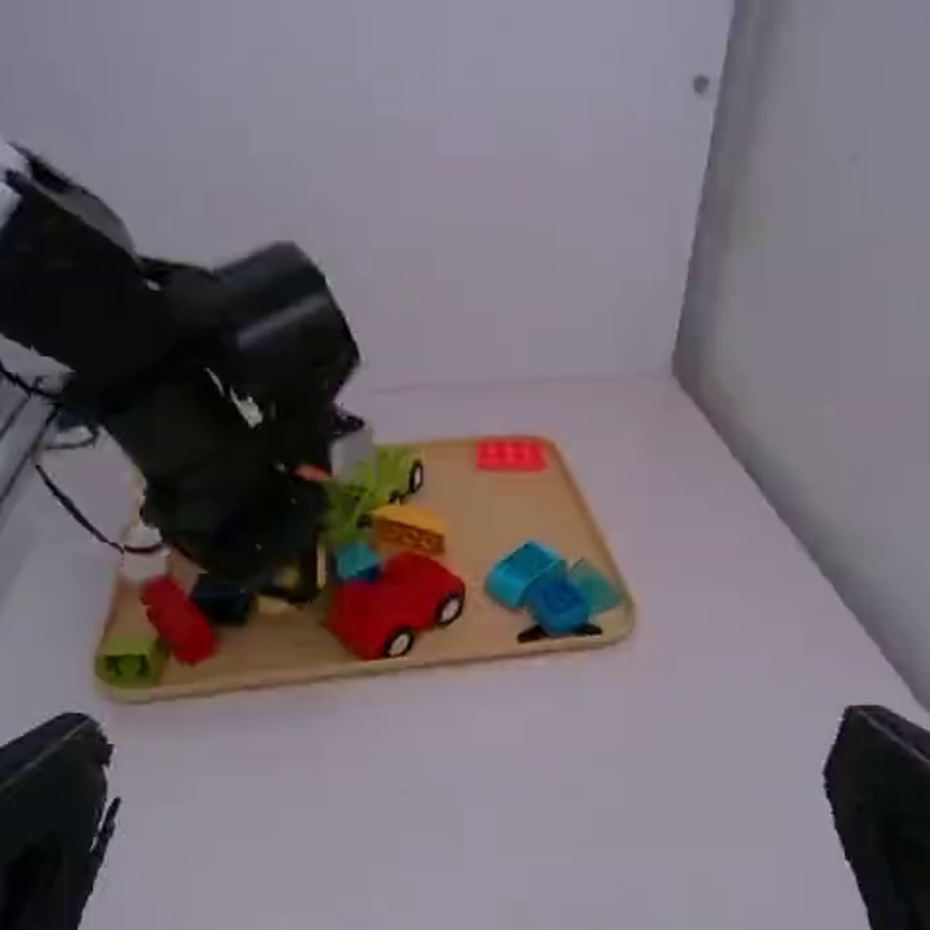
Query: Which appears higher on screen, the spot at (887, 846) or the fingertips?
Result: the fingertips
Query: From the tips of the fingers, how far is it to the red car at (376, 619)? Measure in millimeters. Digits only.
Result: 431
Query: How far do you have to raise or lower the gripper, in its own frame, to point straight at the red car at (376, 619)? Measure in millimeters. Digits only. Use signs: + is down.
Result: 241
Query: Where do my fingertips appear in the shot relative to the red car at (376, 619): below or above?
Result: below
